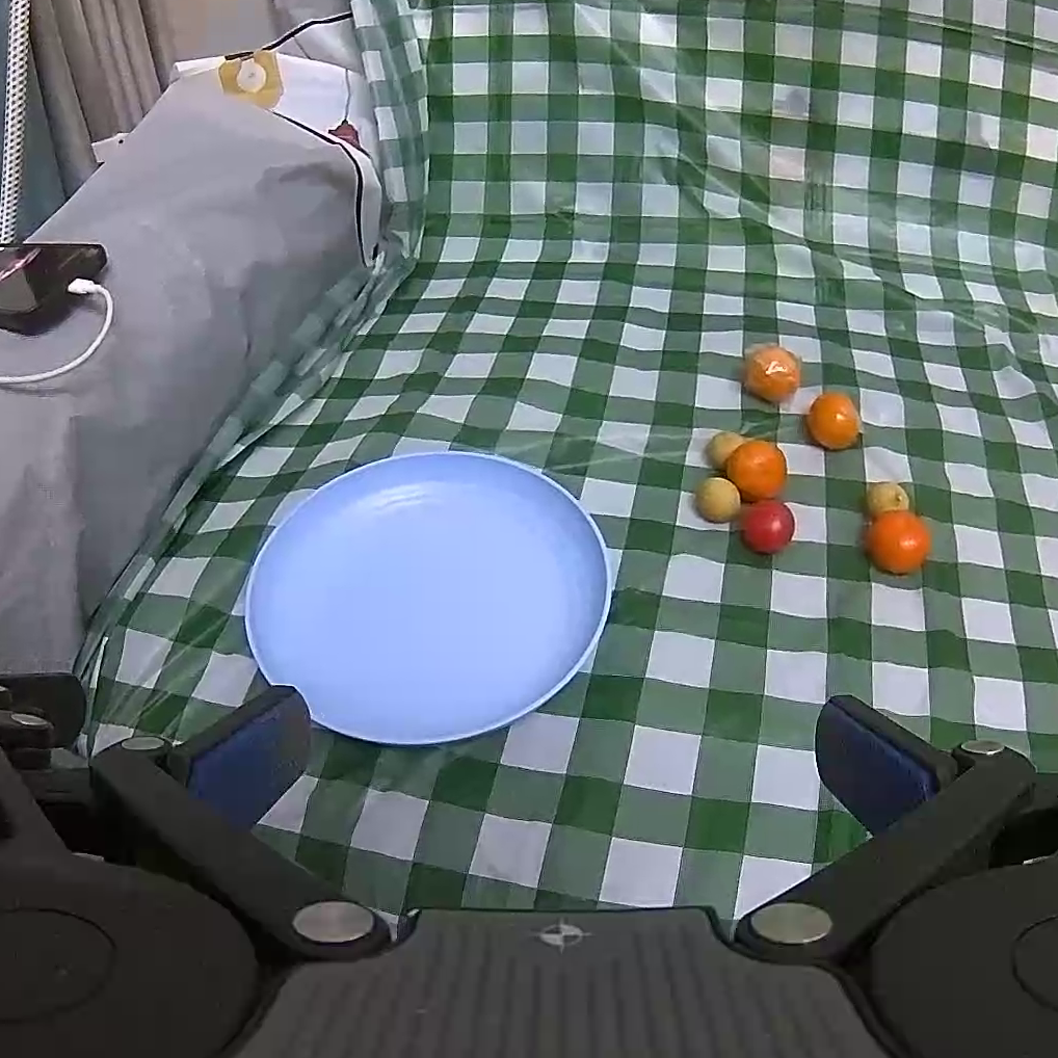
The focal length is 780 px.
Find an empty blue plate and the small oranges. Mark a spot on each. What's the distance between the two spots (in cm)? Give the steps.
Empty blue plate: at (281, 534), depth: about 42.8 cm
Small oranges: at (756, 469), depth: about 46.3 cm
Offset in the image plane: about 28.2 cm
Depth offset = 46.3 - 42.8 = 3.5 cm
Distance = sqrt(offset in the image plane^2 + depth offset^2) = sqrt(28.2^2 + 3.5^2) = 28.4 cm
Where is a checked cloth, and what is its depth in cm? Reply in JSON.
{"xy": [882, 182], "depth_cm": 61.8}
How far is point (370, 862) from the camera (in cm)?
32.6
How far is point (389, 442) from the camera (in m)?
0.486
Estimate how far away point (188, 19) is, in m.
0.851
